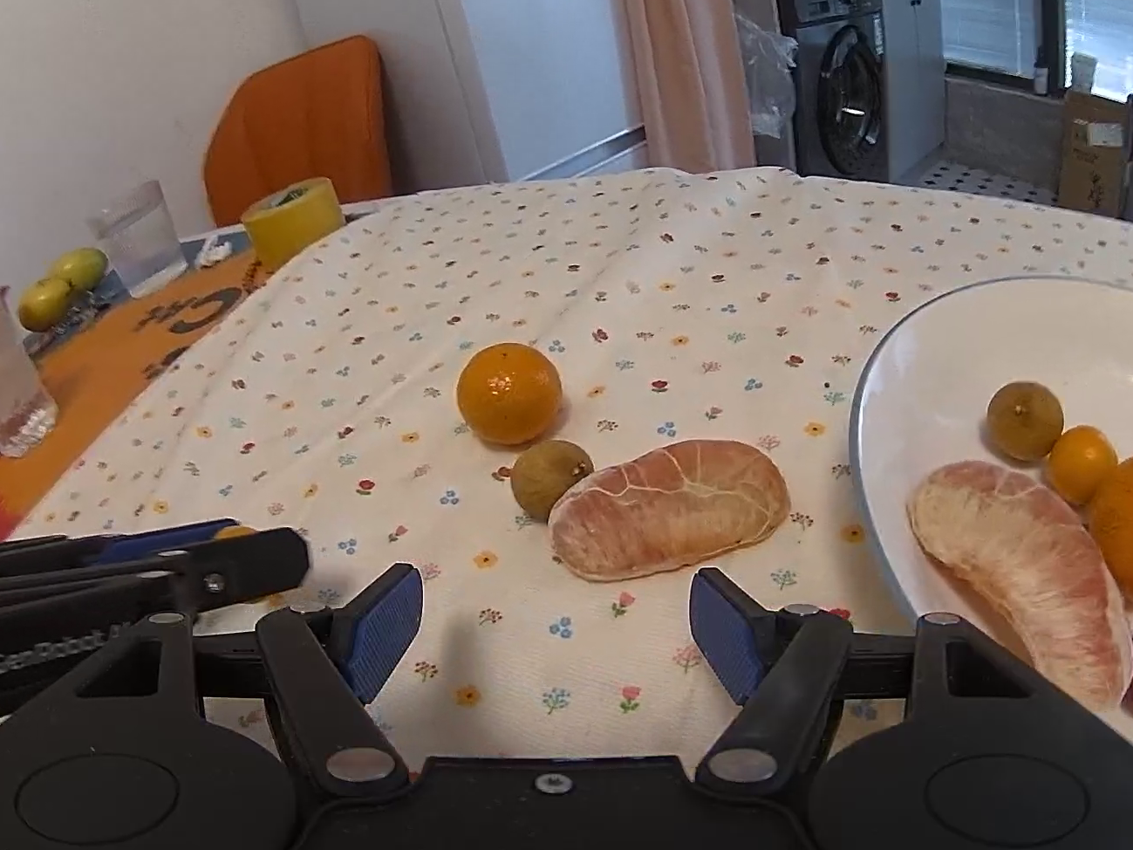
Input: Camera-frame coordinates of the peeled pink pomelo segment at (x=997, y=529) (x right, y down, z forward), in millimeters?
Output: [116, 28, 140]
